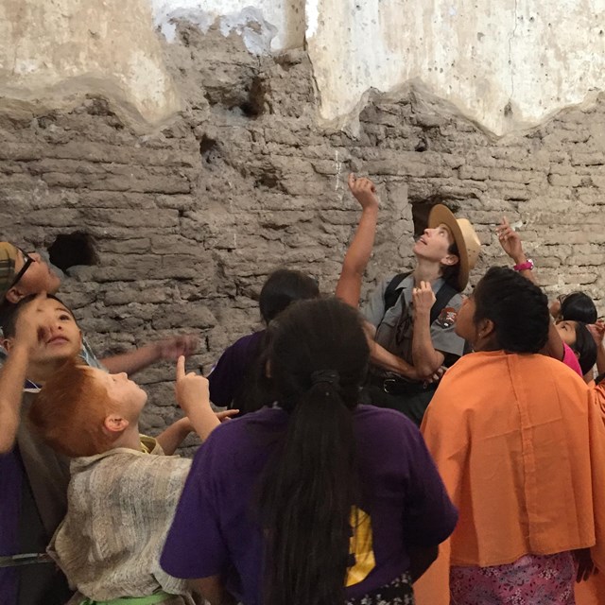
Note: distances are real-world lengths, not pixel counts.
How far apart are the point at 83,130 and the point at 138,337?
984 mm

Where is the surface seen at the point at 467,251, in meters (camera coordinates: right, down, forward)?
(0.76, -0.23, 3.22)

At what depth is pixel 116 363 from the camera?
8.89 ft

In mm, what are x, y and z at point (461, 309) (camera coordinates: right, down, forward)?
(534, 24, 2340)

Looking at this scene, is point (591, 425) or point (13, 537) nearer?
point (13, 537)

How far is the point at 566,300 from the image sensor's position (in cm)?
362

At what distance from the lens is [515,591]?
6.71ft

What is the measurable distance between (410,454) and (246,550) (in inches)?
14.8

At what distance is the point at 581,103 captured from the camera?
15.5 ft

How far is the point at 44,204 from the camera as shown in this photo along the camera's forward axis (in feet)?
10.2

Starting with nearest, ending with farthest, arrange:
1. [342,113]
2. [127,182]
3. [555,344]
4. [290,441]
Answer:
[290,441] → [555,344] → [127,182] → [342,113]

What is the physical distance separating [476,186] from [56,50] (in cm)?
254

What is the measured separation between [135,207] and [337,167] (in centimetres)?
119

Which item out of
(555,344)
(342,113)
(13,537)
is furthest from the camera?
(342,113)

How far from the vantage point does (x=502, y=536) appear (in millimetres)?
2039

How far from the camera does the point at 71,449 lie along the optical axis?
5.66ft

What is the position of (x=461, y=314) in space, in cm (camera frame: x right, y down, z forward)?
(53, 4, 232)

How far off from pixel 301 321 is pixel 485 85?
3.53 m

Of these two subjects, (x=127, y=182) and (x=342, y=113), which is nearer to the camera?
(x=127, y=182)

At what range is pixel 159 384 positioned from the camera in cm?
337

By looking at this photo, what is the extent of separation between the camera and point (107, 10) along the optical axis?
326 cm

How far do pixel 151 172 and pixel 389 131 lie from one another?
4.83 ft

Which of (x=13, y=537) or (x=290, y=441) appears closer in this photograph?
(x=290, y=441)
